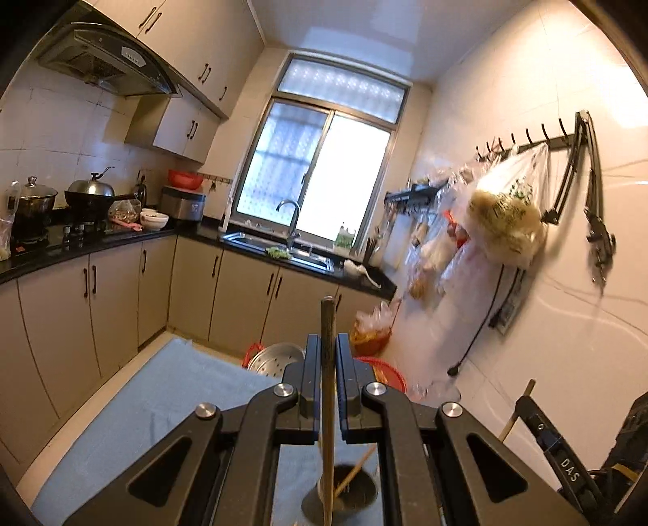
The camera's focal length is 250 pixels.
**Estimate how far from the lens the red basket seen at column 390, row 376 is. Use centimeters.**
91.3 centimetres

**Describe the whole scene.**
A black gripper holds a thin wooden stick upright above a blue-covered surface in a kitchen. Beige cabinets with a dark countertop run along the walls, with pots on the left and a sink under a bright window. Plastic bags and black straps hang from hooks on the tiled wall to the right.

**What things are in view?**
Gripper, wooden stick, dark cup, blue covering, cabinets, range hood, pots, red bowl, sink, faucet, window, hooks, plastic bags, colander

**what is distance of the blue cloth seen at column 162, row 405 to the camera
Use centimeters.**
33.8 centimetres

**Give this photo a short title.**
Gripper in a Home Kitchen

